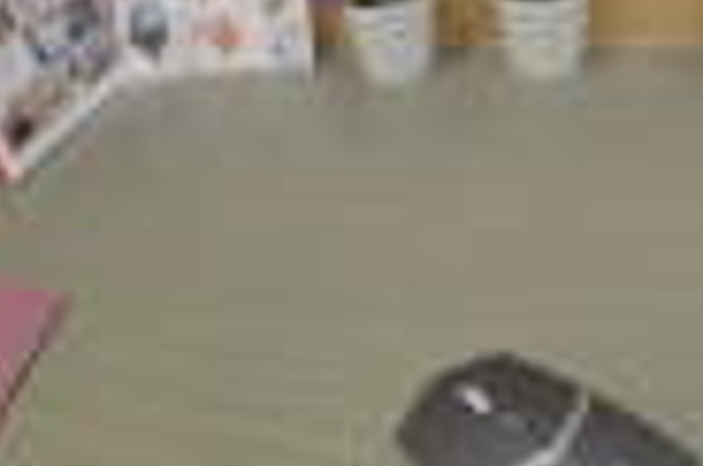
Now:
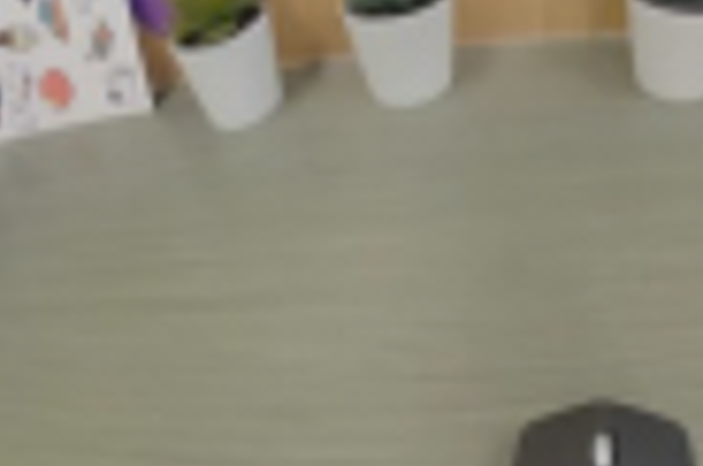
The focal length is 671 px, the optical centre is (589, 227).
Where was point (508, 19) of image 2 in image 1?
[632, 23]
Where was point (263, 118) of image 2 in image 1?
[414, 78]
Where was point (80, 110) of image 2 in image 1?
[243, 58]
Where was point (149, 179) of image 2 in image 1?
[306, 112]
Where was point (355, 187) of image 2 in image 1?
[489, 130]
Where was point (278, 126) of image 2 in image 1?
[427, 85]
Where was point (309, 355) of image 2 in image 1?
[432, 236]
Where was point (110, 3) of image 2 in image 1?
out of view
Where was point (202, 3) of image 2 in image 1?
out of view
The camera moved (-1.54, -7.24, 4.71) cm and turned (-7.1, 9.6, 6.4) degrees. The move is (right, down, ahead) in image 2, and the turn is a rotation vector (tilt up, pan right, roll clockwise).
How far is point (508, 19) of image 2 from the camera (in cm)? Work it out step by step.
Same point in image 1: (632, 23)
Lens distortion: too large to triangulate
Depth by eye ≈ 38.7 cm
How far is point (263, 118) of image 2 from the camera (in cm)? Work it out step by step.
Same point in image 1: (414, 78)
Lens distortion: too large to triangulate
Depth by eye ≈ 35.0 cm
